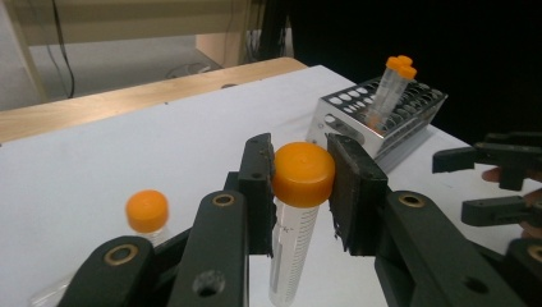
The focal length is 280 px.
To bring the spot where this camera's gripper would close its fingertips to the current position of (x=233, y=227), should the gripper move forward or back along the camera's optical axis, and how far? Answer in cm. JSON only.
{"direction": "back", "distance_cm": 5.1}

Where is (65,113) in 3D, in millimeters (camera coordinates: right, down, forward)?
(-296, -58, 398)

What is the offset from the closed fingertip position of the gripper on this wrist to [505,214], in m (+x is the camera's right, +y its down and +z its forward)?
(0.180, 0.047, 0.111)

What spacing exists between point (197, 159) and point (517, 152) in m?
0.335

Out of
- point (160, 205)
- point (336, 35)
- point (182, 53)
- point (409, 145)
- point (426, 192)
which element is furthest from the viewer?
point (182, 53)

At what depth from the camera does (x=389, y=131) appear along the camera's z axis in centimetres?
34.8

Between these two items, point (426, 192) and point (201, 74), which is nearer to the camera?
point (426, 192)

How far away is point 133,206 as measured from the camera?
0.141 m

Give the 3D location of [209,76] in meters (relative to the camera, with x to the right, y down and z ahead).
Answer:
(-0.126, -0.157, 0.564)

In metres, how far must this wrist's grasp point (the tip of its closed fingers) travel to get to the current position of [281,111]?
0.369

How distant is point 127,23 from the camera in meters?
1.356

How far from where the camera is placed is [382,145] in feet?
1.136

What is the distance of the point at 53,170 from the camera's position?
29.6 cm

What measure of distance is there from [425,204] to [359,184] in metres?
0.016

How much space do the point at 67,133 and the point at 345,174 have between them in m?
0.377

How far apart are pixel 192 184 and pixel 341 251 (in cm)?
17.8

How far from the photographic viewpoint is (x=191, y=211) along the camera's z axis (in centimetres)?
29.0

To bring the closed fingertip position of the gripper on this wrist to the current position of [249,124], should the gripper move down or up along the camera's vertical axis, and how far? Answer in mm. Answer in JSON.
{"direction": "up", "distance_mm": 46}

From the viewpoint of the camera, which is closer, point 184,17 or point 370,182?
point 370,182

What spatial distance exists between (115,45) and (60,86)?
80.2 centimetres

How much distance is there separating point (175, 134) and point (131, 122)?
0.214 ft

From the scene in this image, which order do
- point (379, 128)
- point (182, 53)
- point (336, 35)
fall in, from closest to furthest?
point (379, 128) < point (336, 35) < point (182, 53)

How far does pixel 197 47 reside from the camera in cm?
229.4

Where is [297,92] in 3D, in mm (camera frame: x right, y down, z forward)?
(51, -118, 538)

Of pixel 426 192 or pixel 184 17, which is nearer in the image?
pixel 426 192

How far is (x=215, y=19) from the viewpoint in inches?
64.12

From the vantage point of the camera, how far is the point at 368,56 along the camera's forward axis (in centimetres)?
117.9
